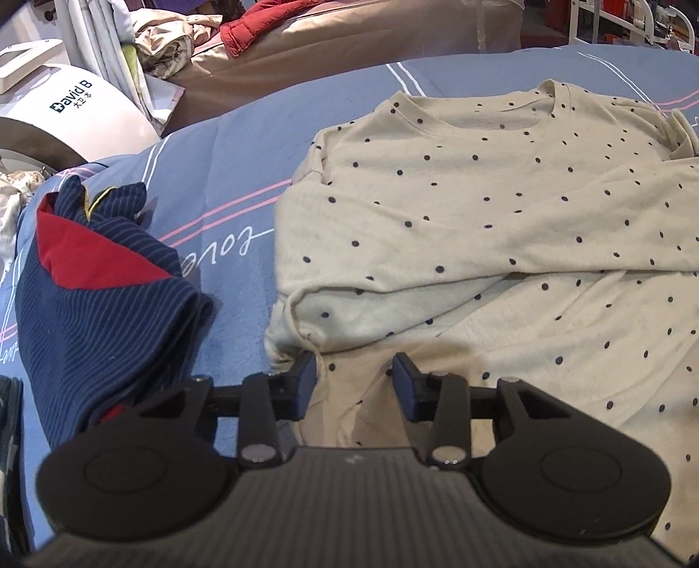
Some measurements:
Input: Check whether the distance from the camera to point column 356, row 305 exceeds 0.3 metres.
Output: No.
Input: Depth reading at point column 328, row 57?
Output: 0.787 metres.
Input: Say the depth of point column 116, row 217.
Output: 0.196 metres.
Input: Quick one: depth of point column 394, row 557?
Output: 0.035 metres.
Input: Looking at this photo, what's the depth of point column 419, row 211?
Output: 0.193 metres.
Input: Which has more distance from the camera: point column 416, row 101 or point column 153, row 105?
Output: Point column 153, row 105.
